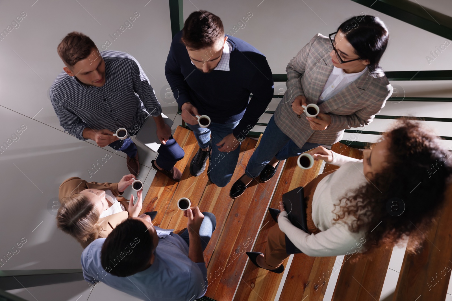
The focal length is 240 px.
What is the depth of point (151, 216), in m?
2.371
